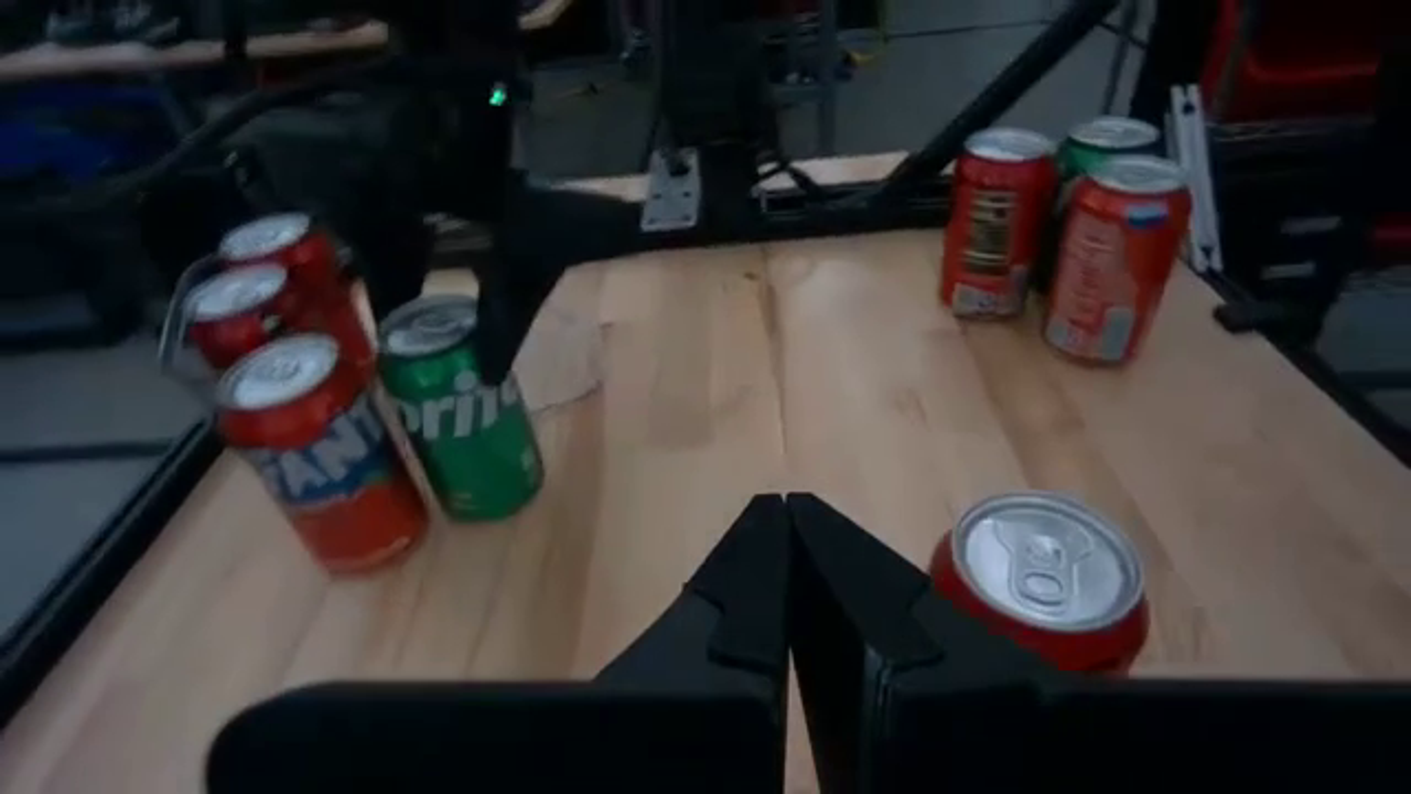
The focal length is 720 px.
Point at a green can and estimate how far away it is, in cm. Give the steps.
Location: (464, 415)
Edge pixels: (410, 302), (511, 513)
Apparent size = sqrt((511 - 410)^2 + (513 - 302)^2) = 234 px
Real size: about 13.2 cm
Distance = focal length * real size / apparent size = 720 * 13.2 / 234 = 40.6 cm
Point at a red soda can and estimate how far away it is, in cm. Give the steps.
Location: (243, 305)
Edge pixels: (190, 337), (290, 286)
Apparent size = sqrt((290 - 190)^2 + (337 - 286)^2) = 112 px
Real size: about 5.9 cm
Distance = focal length * real size / apparent size = 720 * 5.9 / 112 = 37.9 cm
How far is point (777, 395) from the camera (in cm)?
48.6
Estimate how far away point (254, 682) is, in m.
0.351
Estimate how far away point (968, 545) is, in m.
0.227
